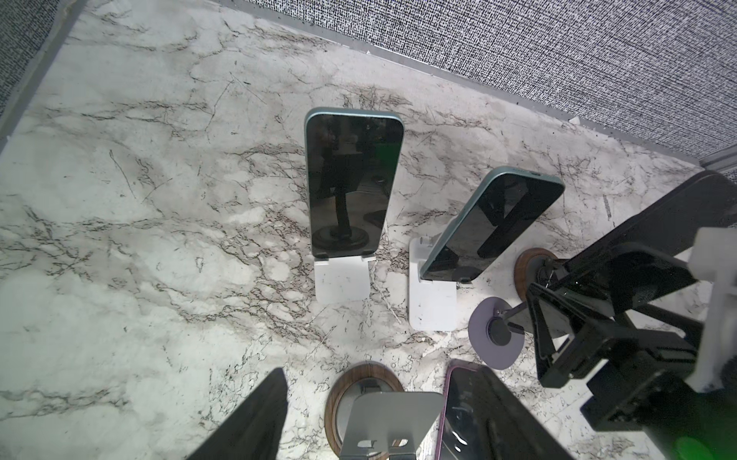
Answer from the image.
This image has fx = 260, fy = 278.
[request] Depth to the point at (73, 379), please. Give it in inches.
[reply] approx. 9.3 inches
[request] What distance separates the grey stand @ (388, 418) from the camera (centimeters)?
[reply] approx. 19.1 centimeters
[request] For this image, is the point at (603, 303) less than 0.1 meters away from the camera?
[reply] no
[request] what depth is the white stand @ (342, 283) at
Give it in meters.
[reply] approx. 0.306 meters
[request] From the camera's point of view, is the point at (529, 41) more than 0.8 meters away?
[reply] no
